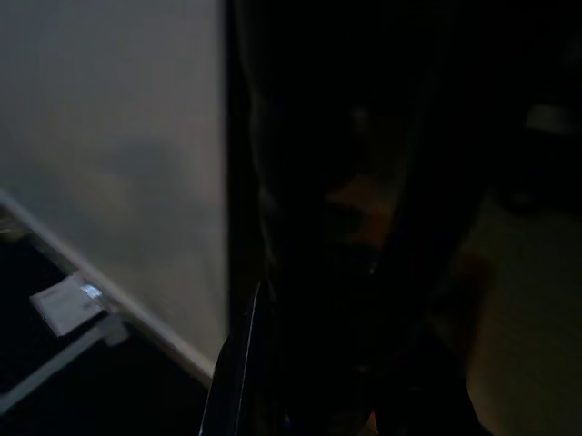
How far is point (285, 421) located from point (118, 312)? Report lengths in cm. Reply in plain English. Point (118, 312) lies at a distance from point (285, 421) of about 62 centimeters.
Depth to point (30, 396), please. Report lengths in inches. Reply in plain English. From where the picture was taken, point (30, 396) is about 21 inches away.
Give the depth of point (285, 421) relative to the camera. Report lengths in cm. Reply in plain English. From the lens, point (285, 421) is about 8 centimeters away.
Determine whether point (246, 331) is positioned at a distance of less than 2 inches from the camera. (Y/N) N
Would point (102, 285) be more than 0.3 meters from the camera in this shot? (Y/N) Y
